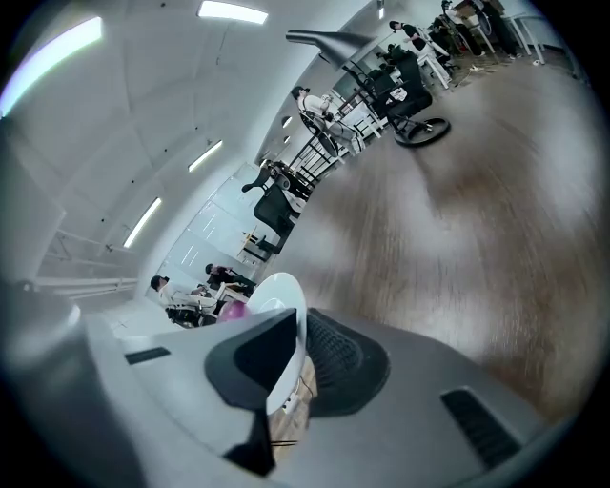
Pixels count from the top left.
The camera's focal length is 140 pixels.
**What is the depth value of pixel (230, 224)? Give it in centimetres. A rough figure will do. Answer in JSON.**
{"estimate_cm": 427}

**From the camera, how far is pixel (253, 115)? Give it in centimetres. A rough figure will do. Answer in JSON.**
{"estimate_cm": 336}

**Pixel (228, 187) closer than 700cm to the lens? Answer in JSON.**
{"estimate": true}

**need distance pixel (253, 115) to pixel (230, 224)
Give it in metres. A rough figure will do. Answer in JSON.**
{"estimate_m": 3.44}

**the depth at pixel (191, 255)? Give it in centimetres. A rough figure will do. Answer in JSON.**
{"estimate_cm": 364}

